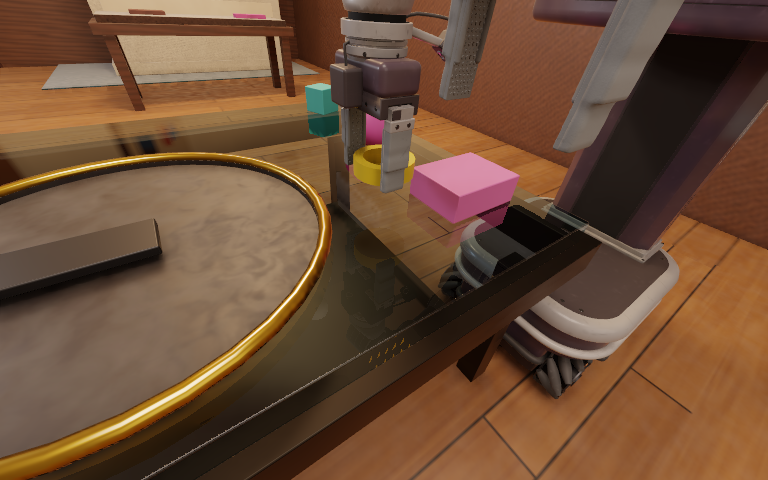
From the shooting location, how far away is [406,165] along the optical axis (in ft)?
1.115

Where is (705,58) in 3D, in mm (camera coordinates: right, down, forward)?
(565, -319, 524)

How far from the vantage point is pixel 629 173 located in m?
0.666

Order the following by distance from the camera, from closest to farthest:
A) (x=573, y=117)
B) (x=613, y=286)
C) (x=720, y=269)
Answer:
(x=573, y=117), (x=613, y=286), (x=720, y=269)

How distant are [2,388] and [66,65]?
4472 mm

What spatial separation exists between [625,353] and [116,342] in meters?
1.035

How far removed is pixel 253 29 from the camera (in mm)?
2192

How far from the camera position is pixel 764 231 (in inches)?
46.70

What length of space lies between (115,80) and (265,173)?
3.359 meters

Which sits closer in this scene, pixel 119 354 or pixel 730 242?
pixel 119 354

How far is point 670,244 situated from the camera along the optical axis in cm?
118.6

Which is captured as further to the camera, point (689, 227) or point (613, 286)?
point (689, 227)

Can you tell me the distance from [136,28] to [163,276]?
8.059 ft

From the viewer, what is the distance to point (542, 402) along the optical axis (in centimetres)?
67.4

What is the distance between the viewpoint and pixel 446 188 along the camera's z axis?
40.5cm

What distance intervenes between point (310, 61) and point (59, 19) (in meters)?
2.433

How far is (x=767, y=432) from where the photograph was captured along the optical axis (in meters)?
0.651

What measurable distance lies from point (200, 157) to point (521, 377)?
819 mm

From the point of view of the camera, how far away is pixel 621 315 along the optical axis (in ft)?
1.868

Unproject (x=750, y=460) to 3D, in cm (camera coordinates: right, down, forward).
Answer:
(74.7, 44.9, 60.7)

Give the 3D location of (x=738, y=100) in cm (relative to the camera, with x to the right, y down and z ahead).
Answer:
(60.5, -23.8, 50.9)

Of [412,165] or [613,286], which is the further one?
[613,286]

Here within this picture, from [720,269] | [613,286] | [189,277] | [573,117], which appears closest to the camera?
[573,117]
